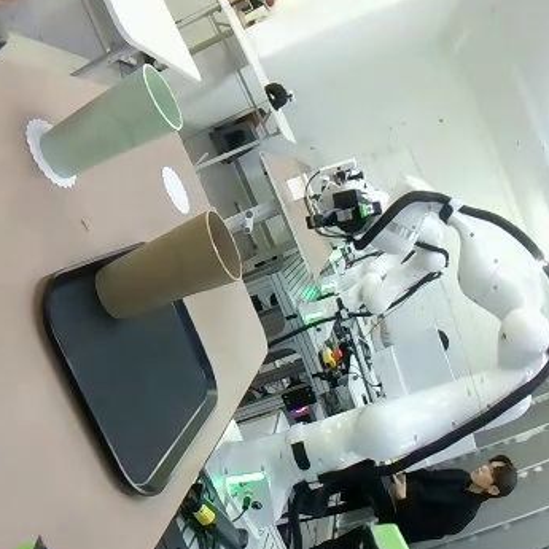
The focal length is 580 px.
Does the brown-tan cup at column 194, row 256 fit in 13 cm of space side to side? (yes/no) yes
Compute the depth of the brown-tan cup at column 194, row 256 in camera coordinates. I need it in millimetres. approx. 600 mm
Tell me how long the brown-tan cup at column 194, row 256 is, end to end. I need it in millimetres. approx. 167 mm
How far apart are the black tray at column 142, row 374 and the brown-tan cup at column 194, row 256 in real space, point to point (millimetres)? approx. 171 mm
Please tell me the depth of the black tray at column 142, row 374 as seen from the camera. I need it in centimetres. approx. 69.2 cm
